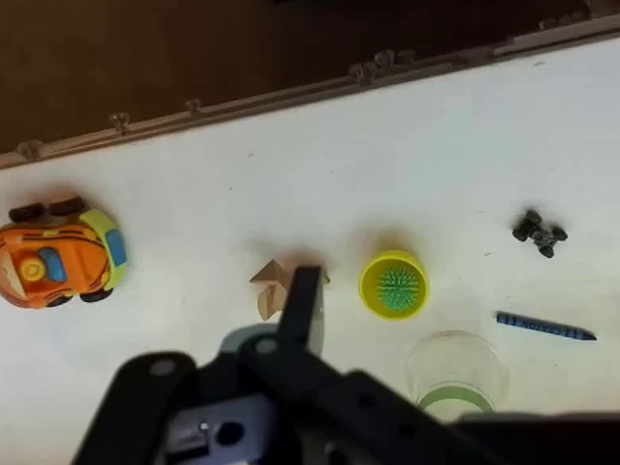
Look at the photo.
check: width of the green spiky ball < 2 centimeters? Write 1 for yes and 0 for no.
0
How far away from the viewer does the green spiky ball sit? (in centimeters)
Around 48.3 centimeters
Find the real distance, not the image one, between the car at x=54, y=253 and the green spiky ball at x=399, y=281. (in centimeters)
Around 29.2 centimeters
